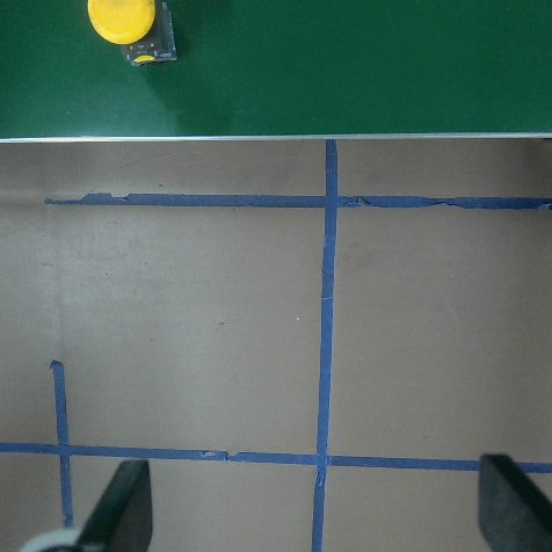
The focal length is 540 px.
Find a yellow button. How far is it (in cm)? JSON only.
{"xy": [121, 17], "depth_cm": 33.2}
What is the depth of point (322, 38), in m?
0.37
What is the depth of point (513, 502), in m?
0.12
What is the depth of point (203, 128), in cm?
38.2
